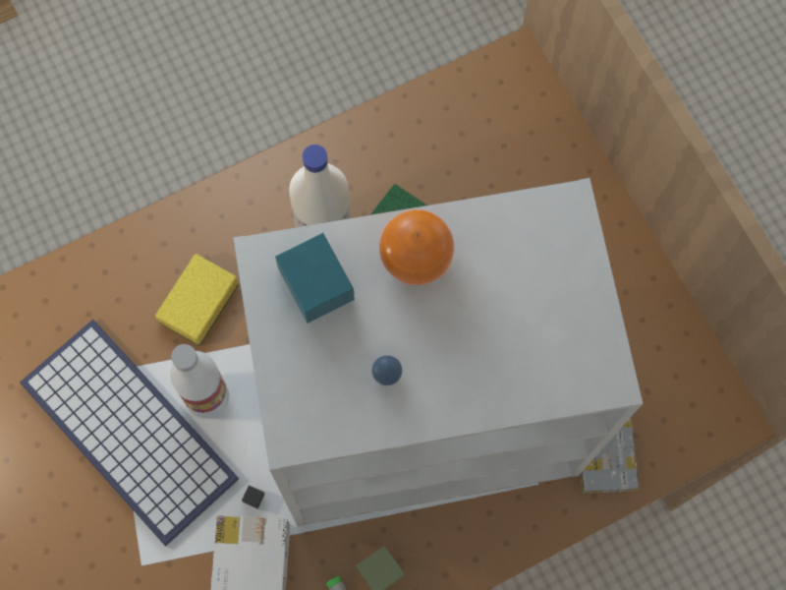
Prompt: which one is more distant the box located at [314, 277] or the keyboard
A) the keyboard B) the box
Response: A

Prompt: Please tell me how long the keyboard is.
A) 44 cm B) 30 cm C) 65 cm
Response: B

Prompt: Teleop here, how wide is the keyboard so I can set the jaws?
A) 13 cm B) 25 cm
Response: A

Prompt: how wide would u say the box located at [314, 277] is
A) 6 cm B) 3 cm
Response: A

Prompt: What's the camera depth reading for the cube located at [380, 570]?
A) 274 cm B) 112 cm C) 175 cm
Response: C

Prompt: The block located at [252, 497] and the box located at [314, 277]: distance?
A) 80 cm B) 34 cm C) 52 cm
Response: C

